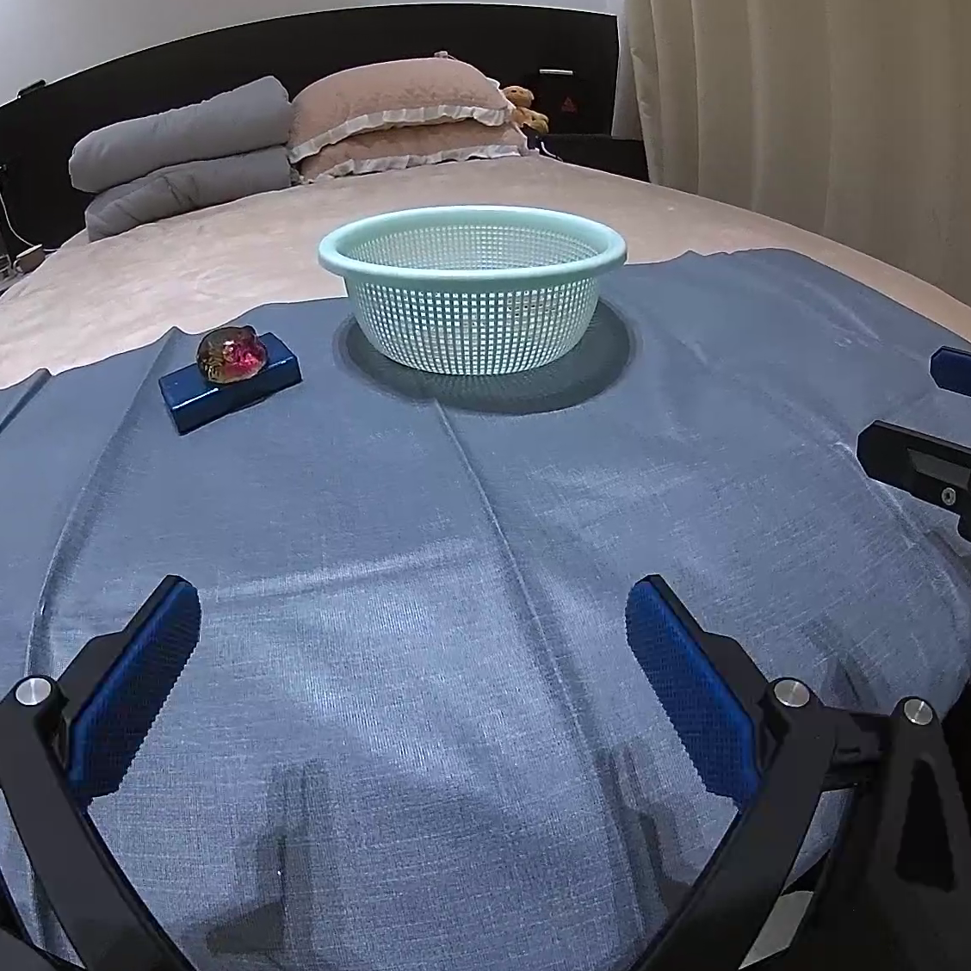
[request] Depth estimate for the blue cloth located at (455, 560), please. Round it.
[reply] about 21 cm
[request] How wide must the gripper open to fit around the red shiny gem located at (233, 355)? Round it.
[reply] about 4 cm
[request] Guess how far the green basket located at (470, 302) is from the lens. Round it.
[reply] about 27 cm
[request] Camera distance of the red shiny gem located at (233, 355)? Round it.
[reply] about 32 cm
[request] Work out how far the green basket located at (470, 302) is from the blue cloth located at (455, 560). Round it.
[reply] about 14 cm
